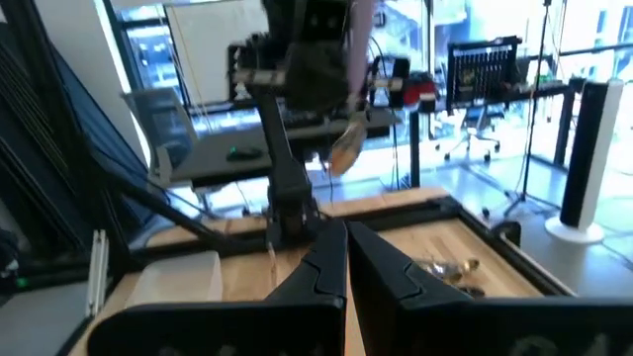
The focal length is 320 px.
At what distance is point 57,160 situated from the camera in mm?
2369

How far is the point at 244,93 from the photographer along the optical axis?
30.5 centimetres

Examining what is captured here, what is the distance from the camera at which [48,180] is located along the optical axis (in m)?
2.317

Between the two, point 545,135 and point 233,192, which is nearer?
point 233,192

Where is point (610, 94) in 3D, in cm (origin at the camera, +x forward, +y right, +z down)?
(164.3, 149.3, -43.1)

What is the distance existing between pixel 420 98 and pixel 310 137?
1.500 metres

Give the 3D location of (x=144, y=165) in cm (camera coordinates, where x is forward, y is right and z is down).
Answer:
(312.5, -174.7, -11.7)

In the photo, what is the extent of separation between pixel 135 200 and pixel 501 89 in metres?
2.327

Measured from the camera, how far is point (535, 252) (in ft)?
6.126

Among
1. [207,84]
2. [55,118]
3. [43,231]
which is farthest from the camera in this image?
[207,84]

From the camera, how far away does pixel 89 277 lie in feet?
1.951

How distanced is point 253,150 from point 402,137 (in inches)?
82.99

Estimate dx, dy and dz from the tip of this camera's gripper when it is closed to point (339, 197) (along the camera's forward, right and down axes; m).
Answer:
(2.699, 0.139, 0.154)

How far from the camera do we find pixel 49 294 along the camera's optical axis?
0.643 m

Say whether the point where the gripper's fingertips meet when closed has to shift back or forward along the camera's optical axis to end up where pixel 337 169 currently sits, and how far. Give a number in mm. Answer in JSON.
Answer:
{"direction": "forward", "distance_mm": 148}

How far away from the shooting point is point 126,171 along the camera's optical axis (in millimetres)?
2849

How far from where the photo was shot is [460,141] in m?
3.507

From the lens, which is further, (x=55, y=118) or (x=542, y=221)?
(x=542, y=221)

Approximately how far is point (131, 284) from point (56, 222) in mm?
2325

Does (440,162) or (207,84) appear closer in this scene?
(207,84)

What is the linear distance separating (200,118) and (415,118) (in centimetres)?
198.9

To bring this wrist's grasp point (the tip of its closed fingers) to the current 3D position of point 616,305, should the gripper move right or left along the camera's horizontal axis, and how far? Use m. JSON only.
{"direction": "right", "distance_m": 0.023}

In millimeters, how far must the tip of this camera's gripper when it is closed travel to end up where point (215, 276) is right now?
488

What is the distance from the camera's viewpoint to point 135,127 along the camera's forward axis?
9.994ft

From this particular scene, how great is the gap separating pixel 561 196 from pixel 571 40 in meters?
2.193

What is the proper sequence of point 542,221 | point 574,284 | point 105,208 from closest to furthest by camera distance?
point 105,208 < point 574,284 < point 542,221

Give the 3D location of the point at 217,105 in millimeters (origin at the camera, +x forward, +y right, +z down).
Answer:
(3045, -1007, -689)
